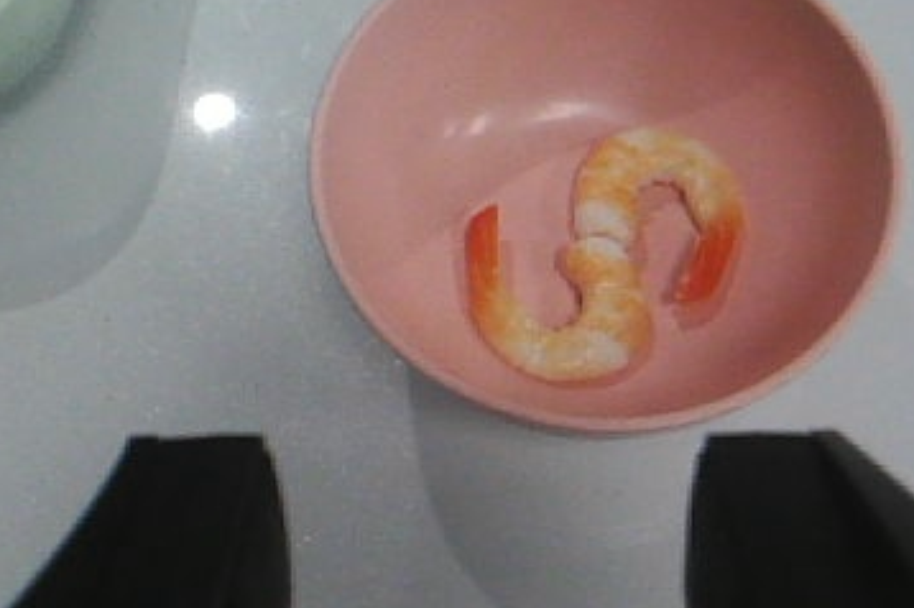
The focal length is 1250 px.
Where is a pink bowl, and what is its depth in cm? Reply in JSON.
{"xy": [552, 34], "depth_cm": 32.5}
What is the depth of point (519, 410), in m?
0.252
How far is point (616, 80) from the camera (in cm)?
32.9
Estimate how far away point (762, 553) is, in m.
0.092
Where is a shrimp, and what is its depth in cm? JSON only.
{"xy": [608, 333], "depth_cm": 29.7}
